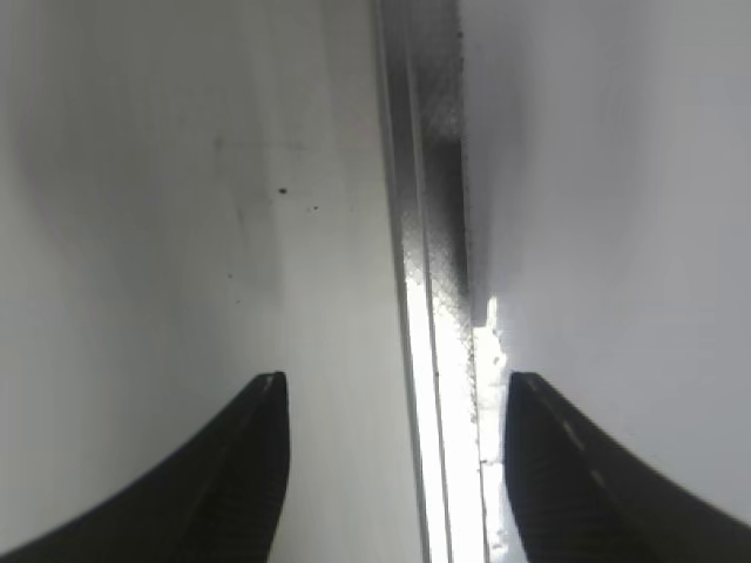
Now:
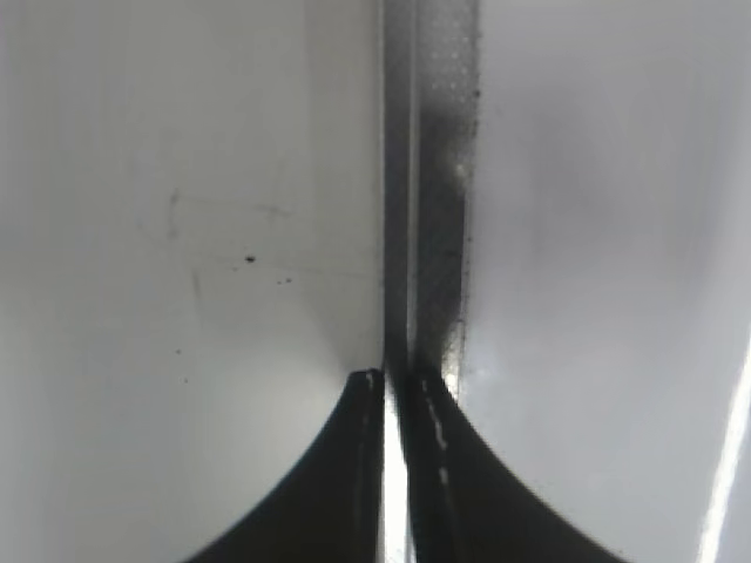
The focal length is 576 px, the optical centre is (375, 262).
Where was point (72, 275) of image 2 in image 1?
[147, 219]
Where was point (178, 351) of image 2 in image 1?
[234, 279]
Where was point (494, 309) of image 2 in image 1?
[492, 228]
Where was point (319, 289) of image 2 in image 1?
[345, 219]
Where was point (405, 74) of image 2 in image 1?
[404, 33]
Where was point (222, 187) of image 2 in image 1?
[262, 138]
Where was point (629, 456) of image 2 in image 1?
[619, 354]
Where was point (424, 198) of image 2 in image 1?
[426, 137]
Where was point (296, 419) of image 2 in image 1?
[333, 334]
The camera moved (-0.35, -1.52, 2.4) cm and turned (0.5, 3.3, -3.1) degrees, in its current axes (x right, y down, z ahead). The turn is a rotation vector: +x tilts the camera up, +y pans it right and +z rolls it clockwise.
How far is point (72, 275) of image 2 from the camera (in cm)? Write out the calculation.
Same point in image 1: (147, 219)
Lens distortion: small
With the camera's turn undone = (147, 219) rotated by (-0.5, -3.3, 3.1) degrees = (111, 210)
Shift in y = 210 - 275 = -65 px
Pixels from centre = 210 - 262 = -52 px
Depth = (focal length * move down - pixels from centre * move ahead) / shift = (576 * (-1.52) - (-52) * 2.4) / (-65) = (-875.52 - (-124.8)) / (-65) = -750.72 / (-65) = 11.5 cm
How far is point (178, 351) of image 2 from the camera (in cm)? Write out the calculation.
Same point in image 1: (234, 279)
Lens distortion: small
With the camera's turn undone = (234, 279) rotated by (-0.5, -3.3, 3.1) degrees = (197, 276)
Shift in y = 276 - 351 = -75 px
Pixels from centre = 276 - 262 = 14 px
Depth = (focal length * move down - pixels from centre * move ahead) / shift = (576 * (-1.52) - 14 * 2.4) / (-75) = (-875.52 - 33.6) / (-75) = -909.12 / (-75) = 12.1 cm
